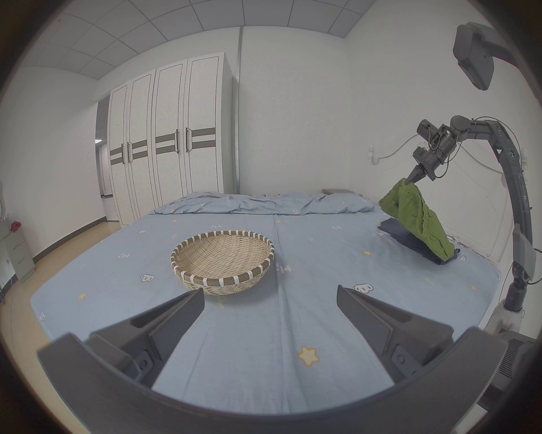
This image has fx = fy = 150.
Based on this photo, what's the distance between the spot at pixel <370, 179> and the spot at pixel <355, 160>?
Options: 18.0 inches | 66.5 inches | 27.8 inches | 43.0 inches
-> 18.0 inches
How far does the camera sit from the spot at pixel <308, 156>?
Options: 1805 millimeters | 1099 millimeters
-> 1805 millimeters
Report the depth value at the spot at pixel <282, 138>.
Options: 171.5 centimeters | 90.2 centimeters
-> 171.5 centimeters
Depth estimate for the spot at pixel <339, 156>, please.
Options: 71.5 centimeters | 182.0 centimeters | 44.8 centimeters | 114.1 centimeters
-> 182.0 centimeters
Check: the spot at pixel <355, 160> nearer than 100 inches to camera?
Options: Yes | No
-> Yes
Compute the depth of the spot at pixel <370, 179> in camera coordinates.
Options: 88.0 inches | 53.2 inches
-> 53.2 inches
